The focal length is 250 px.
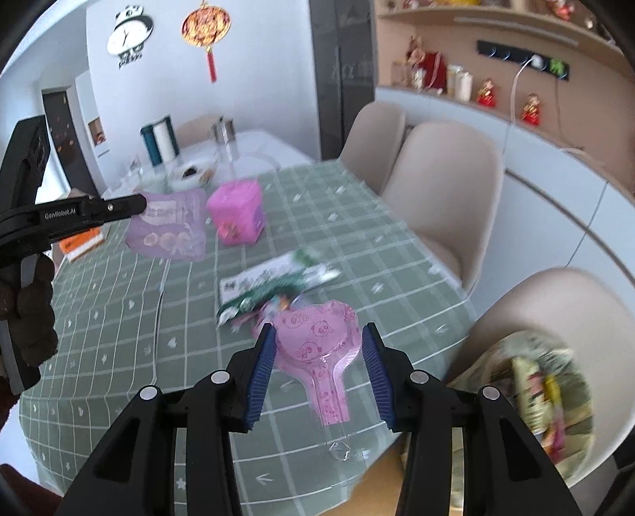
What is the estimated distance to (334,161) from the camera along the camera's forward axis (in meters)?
0.682

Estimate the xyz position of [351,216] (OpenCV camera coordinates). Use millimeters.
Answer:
(65, -80, 470)

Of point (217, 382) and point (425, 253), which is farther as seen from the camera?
point (425, 253)

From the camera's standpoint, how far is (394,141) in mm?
923

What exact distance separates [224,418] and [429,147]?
930 millimetres

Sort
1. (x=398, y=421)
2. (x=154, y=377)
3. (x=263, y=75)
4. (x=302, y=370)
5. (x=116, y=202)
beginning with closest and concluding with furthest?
(x=398, y=421) < (x=302, y=370) < (x=116, y=202) < (x=154, y=377) < (x=263, y=75)

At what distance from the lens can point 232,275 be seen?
37.3 centimetres

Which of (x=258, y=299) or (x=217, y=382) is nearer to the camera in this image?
(x=217, y=382)

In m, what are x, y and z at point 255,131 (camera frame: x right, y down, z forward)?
(-0.314, -0.639, 1.117)

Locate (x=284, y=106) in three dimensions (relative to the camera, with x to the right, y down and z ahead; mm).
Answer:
(-284, -1290, 1829)

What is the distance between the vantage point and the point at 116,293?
359 mm

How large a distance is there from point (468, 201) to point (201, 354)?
2.808 feet

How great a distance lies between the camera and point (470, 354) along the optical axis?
274mm

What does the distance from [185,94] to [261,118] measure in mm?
693

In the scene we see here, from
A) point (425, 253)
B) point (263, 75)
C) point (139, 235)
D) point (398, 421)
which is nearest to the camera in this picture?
point (398, 421)

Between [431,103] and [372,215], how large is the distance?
84.9cm

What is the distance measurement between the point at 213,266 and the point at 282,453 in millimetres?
307

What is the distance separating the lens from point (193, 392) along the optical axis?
6.3 centimetres

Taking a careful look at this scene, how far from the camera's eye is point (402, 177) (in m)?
0.859

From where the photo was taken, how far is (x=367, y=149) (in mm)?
1093

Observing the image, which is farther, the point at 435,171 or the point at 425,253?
the point at 435,171

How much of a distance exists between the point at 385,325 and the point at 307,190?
37.2 cm

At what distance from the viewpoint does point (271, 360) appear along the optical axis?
102 millimetres
